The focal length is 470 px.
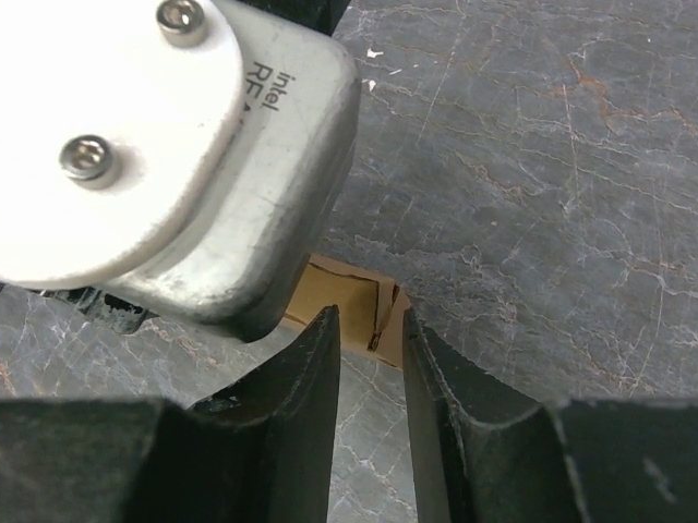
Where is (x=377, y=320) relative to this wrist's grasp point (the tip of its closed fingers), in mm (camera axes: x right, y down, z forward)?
(3, 3, 11)

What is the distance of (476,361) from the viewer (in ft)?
0.759

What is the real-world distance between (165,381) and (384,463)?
129 mm

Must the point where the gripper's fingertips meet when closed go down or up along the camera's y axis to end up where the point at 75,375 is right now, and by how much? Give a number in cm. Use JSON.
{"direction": "down", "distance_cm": 4.9}

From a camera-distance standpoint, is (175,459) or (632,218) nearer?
(175,459)

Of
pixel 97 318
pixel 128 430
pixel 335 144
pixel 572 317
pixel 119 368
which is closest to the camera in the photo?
pixel 128 430

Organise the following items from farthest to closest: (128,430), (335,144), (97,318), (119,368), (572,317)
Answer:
(119,368) > (572,317) > (97,318) > (335,144) > (128,430)

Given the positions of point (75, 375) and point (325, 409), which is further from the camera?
point (75, 375)

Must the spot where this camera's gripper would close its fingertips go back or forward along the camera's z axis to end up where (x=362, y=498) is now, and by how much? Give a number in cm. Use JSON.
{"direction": "forward", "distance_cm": 7.4}

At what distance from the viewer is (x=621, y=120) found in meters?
0.254

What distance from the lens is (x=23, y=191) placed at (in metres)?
0.050

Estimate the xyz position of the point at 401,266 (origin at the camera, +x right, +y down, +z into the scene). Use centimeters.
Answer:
(2.9, 0.3, 25.6)

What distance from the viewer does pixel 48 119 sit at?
0.171ft

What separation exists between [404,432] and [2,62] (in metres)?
0.215

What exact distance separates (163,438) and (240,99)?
3.9cm

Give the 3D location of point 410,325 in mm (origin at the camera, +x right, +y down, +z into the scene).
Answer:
(16, 17, 124)

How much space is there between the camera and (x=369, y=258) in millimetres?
262

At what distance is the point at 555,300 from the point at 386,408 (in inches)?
3.97

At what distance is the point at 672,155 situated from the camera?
0.793ft

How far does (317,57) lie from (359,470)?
21.0cm

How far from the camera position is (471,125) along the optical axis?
0.274 m

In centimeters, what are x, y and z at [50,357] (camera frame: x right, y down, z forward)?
(-17.7, 5.7, 28.8)

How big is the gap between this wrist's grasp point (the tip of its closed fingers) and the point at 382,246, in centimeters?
11.7

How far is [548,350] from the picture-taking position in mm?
225

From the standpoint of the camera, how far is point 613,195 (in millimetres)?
242

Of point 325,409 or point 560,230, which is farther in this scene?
point 560,230
